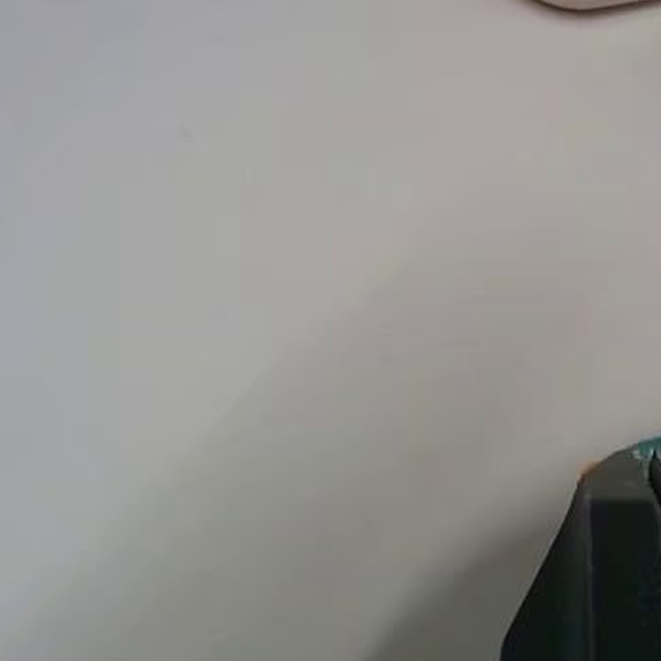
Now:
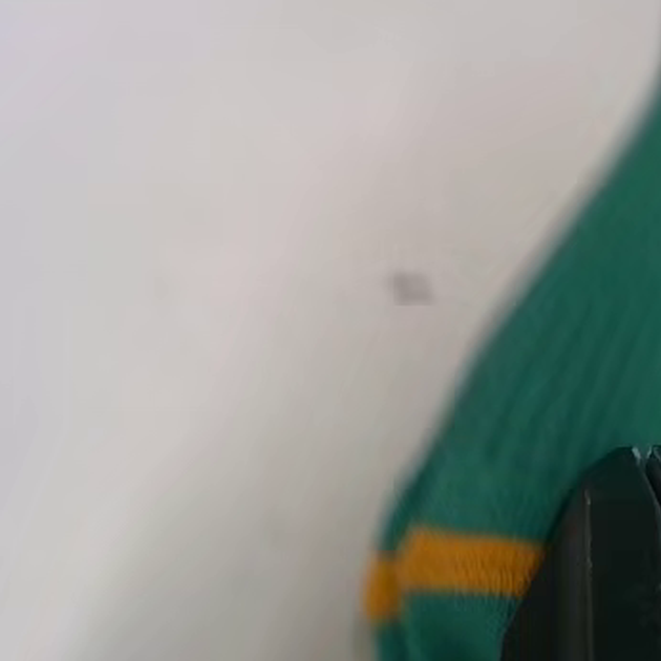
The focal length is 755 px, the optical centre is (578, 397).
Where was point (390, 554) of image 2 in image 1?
out of view
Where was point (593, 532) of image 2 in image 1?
on the gripper
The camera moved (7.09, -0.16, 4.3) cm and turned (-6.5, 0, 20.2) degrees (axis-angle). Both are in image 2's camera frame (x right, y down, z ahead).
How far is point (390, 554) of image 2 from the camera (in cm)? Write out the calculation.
Match in image 1: out of view, so can't triangulate
Depth ≈ 9.5 cm
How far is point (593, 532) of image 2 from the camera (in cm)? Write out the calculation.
Match in image 1: it moves with the camera, so can't triangulate
Depth ≈ 7.0 cm
